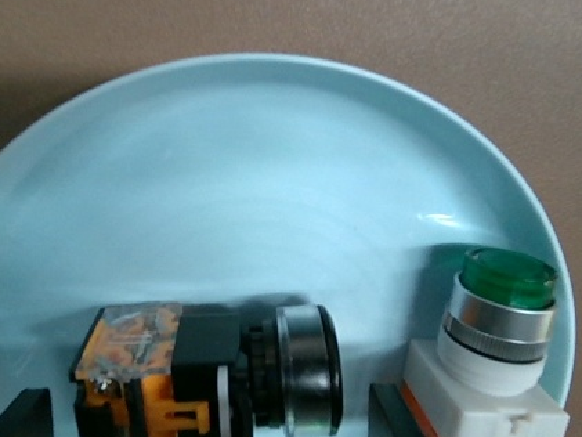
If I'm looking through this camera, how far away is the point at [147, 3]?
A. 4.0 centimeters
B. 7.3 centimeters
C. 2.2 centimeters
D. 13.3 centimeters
D.

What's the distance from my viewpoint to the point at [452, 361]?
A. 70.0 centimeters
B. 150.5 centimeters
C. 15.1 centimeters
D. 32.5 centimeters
C.

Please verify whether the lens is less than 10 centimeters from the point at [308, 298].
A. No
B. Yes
A.

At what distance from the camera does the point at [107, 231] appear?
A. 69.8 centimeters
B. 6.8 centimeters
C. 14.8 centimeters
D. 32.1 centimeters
C.

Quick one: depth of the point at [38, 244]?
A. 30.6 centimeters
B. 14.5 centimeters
B.

